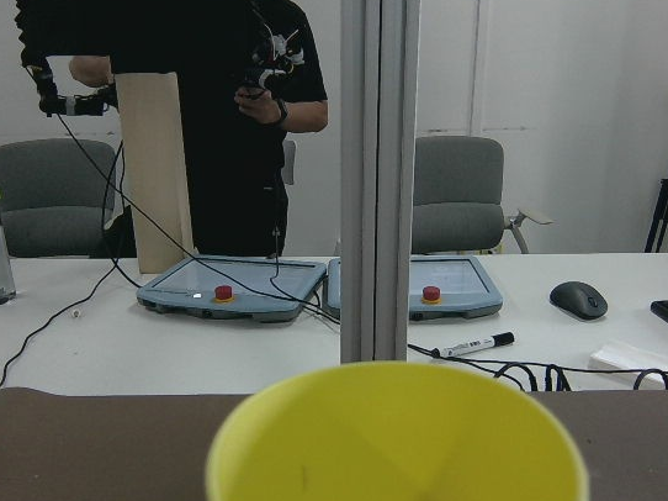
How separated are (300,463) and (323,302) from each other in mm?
876

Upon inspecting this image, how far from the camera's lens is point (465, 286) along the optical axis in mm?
1047

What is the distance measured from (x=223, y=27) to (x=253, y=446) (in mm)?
1043

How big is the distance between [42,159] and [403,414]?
224.5cm

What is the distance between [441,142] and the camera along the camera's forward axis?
2135 millimetres

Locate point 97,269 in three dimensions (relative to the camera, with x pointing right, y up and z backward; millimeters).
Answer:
(-499, -40, -1223)

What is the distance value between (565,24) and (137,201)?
1999mm

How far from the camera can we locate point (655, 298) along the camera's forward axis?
41.46 inches

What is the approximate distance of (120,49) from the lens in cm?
106.2

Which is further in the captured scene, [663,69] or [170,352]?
[663,69]

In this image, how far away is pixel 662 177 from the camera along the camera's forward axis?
2558 millimetres

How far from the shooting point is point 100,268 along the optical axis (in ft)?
4.035

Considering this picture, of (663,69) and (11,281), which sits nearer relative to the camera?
(11,281)

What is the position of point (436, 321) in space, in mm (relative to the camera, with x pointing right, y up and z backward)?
(174, -120, -971)

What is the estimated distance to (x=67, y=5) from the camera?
1.031m

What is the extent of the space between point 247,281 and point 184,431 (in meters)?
0.552

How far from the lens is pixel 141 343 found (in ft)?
2.969

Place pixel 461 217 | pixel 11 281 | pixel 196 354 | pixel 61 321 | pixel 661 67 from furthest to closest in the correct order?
1. pixel 661 67
2. pixel 461 217
3. pixel 11 281
4. pixel 61 321
5. pixel 196 354

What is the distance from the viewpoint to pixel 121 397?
1.902 ft

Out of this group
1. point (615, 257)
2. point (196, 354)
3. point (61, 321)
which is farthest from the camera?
point (615, 257)

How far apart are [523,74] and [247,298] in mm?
1906

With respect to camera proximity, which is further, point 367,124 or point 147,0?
point 147,0

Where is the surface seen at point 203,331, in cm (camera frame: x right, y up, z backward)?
(-21.2, -13.2, -94.1)
